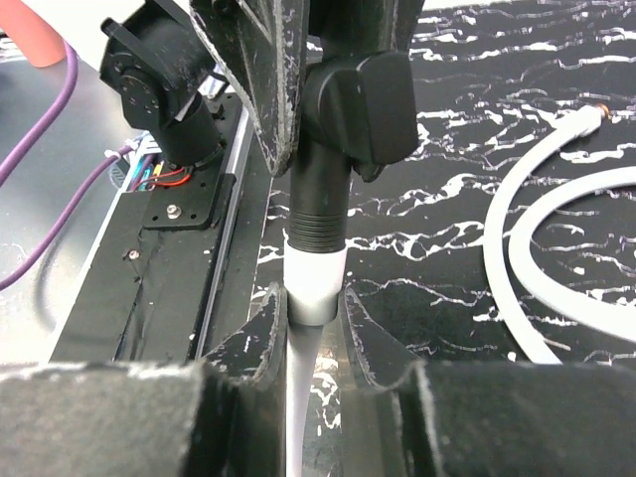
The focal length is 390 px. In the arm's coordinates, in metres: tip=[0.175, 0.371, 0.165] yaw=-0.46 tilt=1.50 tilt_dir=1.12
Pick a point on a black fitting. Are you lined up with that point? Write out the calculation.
Black fitting: pixel (321, 171)
Where the gripper would land if it went straight down: (317, 293)
Error right in the picture ≈ 0.009 m
Error up in the picture ≈ 0.014 m
Picture right, in the arm's axes = (cos(yaw), sin(yaw)) = (cos(-0.46), sin(-0.46)) = (0.896, -0.444)
Picture up, in the arm's axes = (-sin(yaw), cos(yaw)) = (0.444, 0.896)
Move = error right · picture right + error up · picture up = 0.009 · (0.896, -0.444) + 0.014 · (0.444, 0.896) = (0.014, 0.009) m
Goal = tip + move = (0.175, 0.371) + (0.014, 0.009) = (0.189, 0.380) m
Distance to move = √(0.014² + 0.009²) = 0.017 m
Lined up (within 0.02 m)? 0.017 < 0.02, so yes
